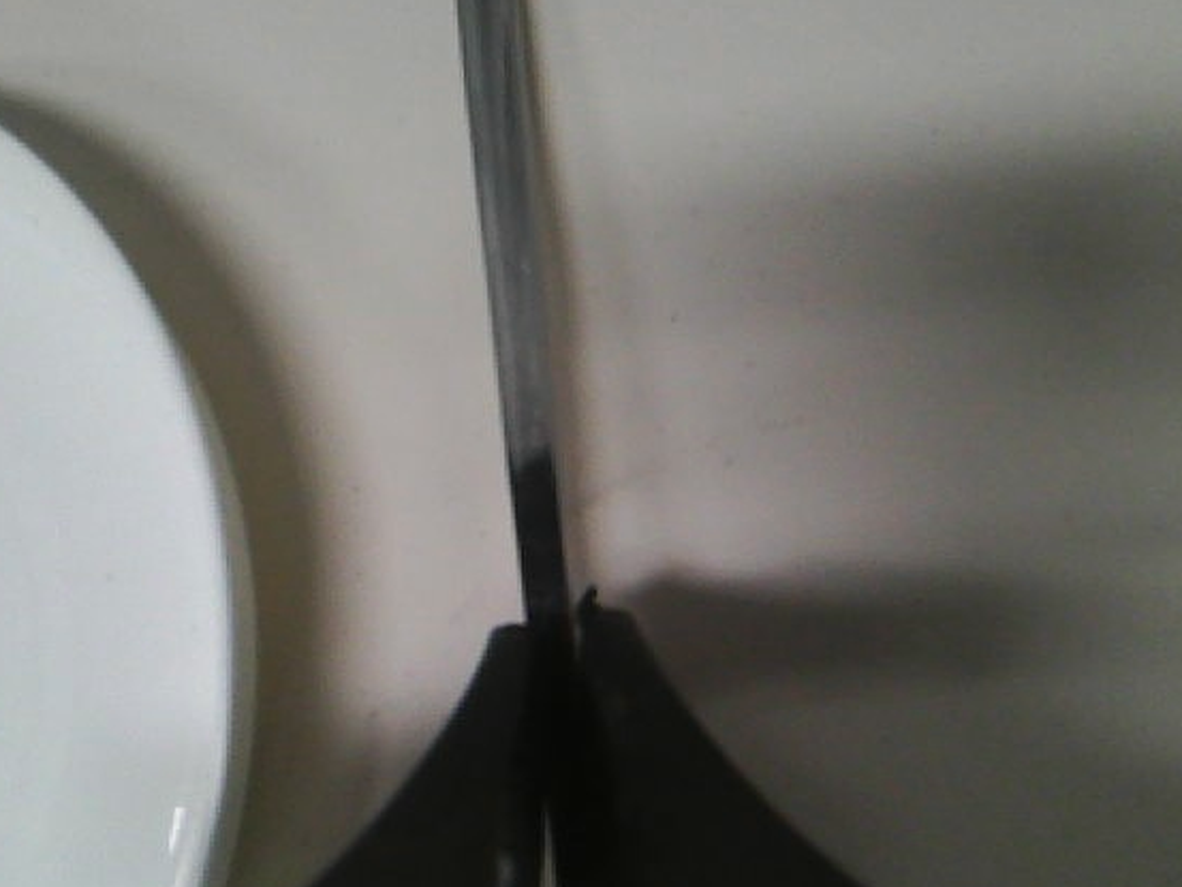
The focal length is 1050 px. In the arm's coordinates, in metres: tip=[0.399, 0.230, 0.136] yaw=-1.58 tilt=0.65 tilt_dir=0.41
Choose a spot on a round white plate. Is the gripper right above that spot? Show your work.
Round white plate: at (54, 676)
Spot straight below the gripper: (601, 695)
Offset right in the image ~ -0.077 m
Offset up in the image ~ 0.003 m
Image right, in the arm's axes = (cos(yaw), sin(yaw)) = (cos(-1.58), sin(-1.58)) = (-0.009, -1.000)
Image up, in the arm's axes = (-sin(yaw), cos(yaw)) = (1.000, -0.009)
Move = offset right * image right + offset up * image up = -0.077 * (-0.009, -1.000) + 0.003 * (1.000, -0.009) = (0.004, 0.077) m
Goal = tip + move = (0.399, 0.230) + (0.004, 0.077) = (0.403, 0.307) m
Distance to move = sqrt(0.004**2 + 0.077**2) = 0.077 m
Lined up (within 0.02 m)? 0.077 >= 0.02, so no
